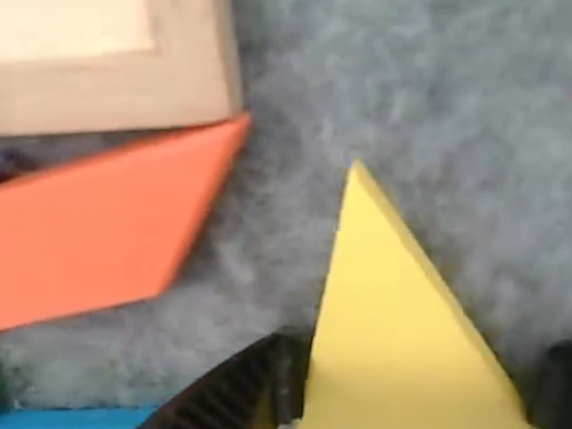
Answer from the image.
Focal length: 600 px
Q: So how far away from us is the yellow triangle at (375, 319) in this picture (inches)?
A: 4.0 in
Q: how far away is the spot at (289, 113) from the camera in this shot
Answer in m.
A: 0.095 m
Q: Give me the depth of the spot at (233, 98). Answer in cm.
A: 9.0 cm
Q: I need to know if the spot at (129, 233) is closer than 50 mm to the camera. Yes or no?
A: no
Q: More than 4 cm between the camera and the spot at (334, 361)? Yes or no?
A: yes
